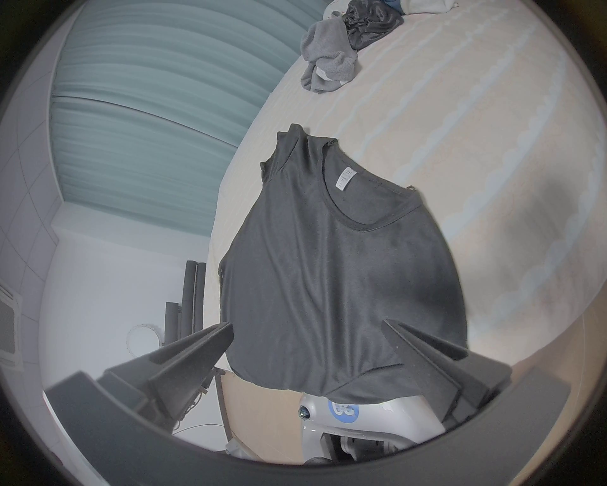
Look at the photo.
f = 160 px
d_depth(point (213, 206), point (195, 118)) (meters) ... 1.0
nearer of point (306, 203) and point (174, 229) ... point (306, 203)
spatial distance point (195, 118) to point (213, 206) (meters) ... 1.2
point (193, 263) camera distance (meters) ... 2.1
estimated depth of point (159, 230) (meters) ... 2.0
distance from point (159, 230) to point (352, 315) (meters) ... 2.8
